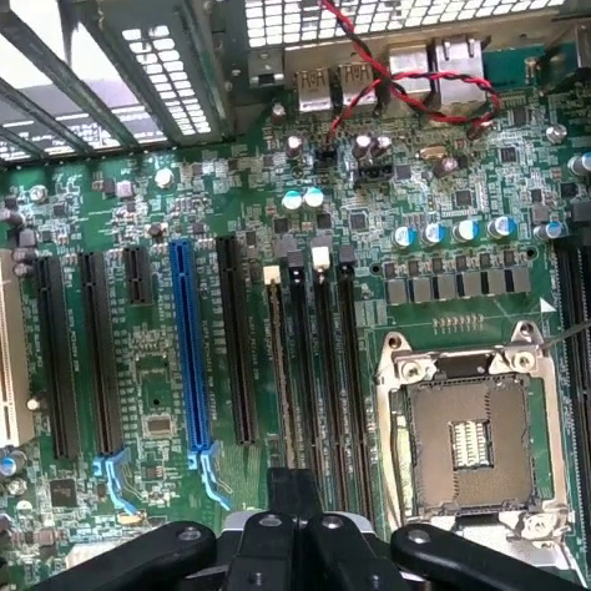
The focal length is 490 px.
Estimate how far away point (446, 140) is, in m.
0.21
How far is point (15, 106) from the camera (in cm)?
16.2
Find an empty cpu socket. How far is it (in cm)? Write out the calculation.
Pixel: (470, 442)
Edge pixels: (466, 379), (474, 512)
Apparent size = √((474 - 466)² + (512 - 379)²) = 133 px
Physical size ≈ 5.8 cm
Distance = focal length × physical size / apparent size = 490 × 5.8 / 133 = 21.4 cm
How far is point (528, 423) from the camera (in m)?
0.21
